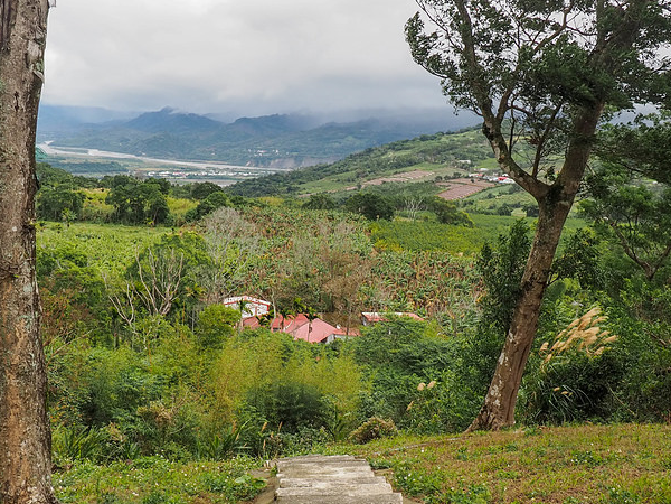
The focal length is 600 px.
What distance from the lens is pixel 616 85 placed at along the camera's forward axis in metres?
8.29

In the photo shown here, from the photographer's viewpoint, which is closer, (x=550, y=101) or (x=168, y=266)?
(x=550, y=101)

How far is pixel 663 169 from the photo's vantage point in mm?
9403

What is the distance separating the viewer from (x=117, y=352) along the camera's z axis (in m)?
16.1

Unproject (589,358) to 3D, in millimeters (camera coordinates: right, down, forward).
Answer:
(4380, 1858, 10706)

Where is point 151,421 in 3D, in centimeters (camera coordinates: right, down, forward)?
(-368, 338, 1173)

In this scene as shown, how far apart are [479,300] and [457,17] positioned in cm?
567

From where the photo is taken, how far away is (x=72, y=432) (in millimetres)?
11320

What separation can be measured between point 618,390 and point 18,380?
959 centimetres

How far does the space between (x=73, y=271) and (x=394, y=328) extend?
53.7 feet

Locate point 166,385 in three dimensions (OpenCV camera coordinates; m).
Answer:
(-3.79, 2.98, 13.16)

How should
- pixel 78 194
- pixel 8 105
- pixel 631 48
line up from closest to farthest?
pixel 8 105 → pixel 631 48 → pixel 78 194

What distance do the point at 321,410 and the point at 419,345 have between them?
261 inches

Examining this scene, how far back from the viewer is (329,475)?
249 inches

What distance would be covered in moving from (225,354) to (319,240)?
38.9 meters

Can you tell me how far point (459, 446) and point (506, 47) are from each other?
5.84 metres

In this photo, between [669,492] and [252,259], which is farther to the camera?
[252,259]

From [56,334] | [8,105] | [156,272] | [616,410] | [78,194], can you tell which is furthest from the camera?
[78,194]

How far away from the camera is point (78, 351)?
594 inches

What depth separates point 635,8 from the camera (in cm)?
821

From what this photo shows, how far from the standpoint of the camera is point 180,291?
34.1 meters

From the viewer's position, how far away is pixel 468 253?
61.9 m

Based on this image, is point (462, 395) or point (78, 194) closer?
point (462, 395)
